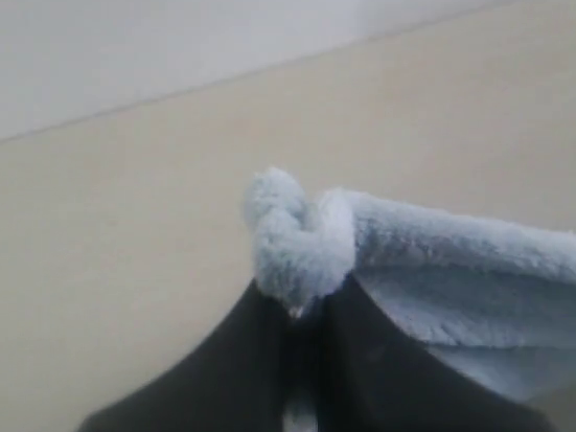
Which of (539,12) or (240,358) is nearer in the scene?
(240,358)

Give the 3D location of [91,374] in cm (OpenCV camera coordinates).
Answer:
(-16.5, 13.2, 45.0)

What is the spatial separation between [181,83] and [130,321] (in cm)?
27.6

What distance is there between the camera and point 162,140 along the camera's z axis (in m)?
0.58

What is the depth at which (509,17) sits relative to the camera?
52.7 cm

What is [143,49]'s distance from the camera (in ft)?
1.78

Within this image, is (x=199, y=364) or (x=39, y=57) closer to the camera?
(x=199, y=364)

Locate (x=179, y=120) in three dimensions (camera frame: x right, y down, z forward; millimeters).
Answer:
(-125, -109, 588)

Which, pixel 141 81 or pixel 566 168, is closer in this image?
pixel 566 168

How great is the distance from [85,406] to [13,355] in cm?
9.9

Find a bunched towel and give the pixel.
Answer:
[468, 267]

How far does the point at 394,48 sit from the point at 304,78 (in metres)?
0.10

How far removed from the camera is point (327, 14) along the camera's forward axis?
52.4 cm

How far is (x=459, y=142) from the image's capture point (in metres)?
0.46

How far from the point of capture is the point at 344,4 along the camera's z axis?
51.6 cm

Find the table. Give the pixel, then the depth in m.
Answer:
(92, 245), 0.526 m

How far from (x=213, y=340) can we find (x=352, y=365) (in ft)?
0.07

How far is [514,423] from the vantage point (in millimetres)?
55

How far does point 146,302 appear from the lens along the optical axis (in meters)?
0.47
